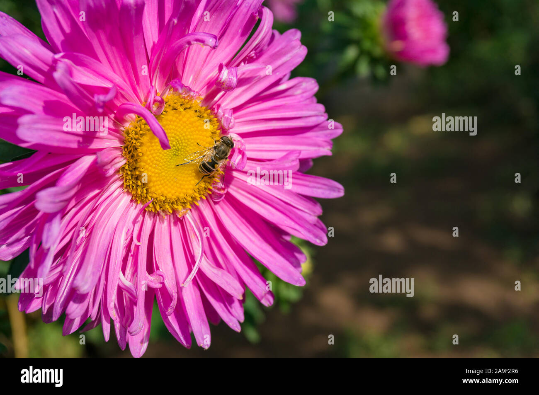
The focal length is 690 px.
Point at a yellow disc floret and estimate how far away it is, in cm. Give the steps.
Pixel: (163, 163)
Edge pixels: (147, 209), (190, 98)
Span in the image = √((190 - 147)² + (209 - 98)²) = 119 px
True span ≈ 3.0 cm
Distance = focal length · true span / span in the image = 690 · 3.0 / 119 = 17.4 cm
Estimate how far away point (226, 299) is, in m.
0.170
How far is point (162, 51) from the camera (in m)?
0.157
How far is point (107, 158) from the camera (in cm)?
15.9
